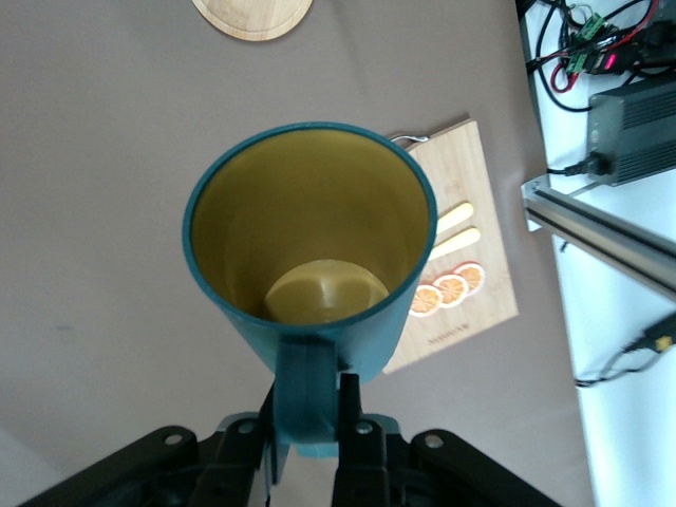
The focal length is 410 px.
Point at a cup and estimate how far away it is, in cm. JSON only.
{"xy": [311, 221], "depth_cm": 18.6}
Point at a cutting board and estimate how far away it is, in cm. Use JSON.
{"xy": [451, 161], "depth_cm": 52.9}
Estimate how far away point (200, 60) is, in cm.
44.0
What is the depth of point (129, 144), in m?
0.461
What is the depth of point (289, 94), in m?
0.472
